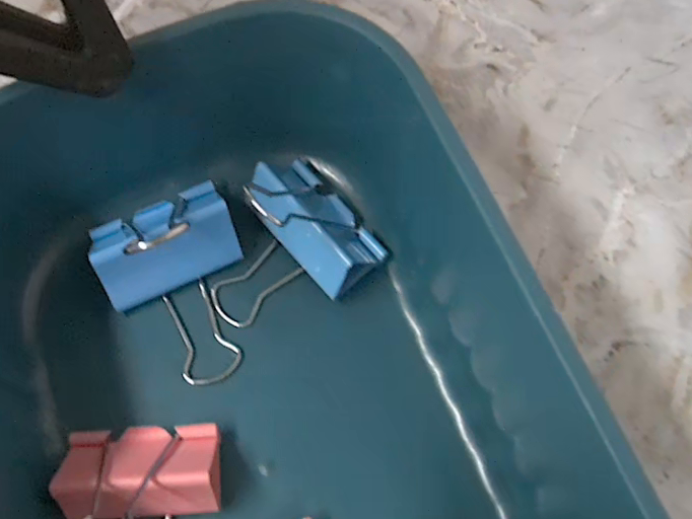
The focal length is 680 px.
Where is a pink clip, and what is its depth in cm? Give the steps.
Location: (160, 465)
Endpoints: (52, 478), (218, 467)
Size in the image = sqrt((218 - 52)^2 + (478 - 467)^2) = 166 px
Physical size ≈ 5.4 cm
Depth = focal length * physical size / size in the image = 680 * 5.4 / 166 = 22.1 cm
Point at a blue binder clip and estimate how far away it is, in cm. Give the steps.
Location: (336, 249)
Endpoints: (260, 162), (361, 279)
Size in the image = sqrt((361 - 260)^2 + (279 - 162)^2) = 155 px
Physical size ≈ 5.4 cm
Depth = focal length * physical size / size in the image = 680 * 5.4 / 155 = 23.7 cm
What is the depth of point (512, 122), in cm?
27.5
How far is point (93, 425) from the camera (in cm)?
23.8
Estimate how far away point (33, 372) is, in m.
0.24
